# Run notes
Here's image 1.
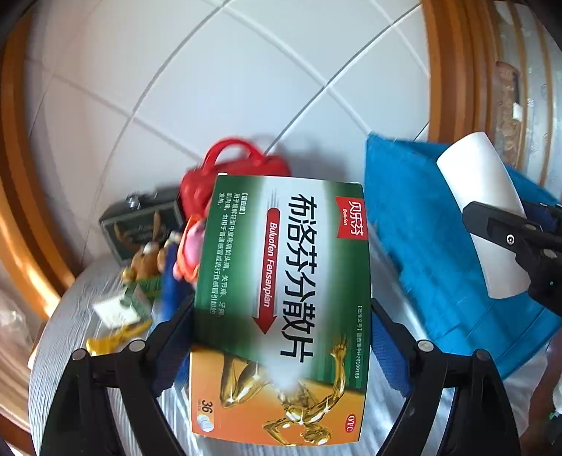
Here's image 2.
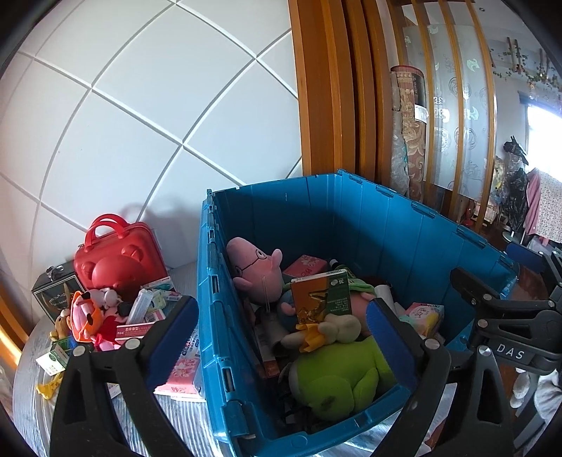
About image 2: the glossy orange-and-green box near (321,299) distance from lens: 300 millimeters
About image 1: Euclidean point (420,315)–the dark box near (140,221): 709 millimeters
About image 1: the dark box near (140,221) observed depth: 542 millimeters
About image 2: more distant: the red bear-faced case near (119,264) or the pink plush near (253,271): the red bear-faced case
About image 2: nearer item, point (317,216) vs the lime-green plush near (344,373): the lime-green plush near (344,373)
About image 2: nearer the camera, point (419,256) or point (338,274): point (338,274)
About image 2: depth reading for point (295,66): 602 millimeters
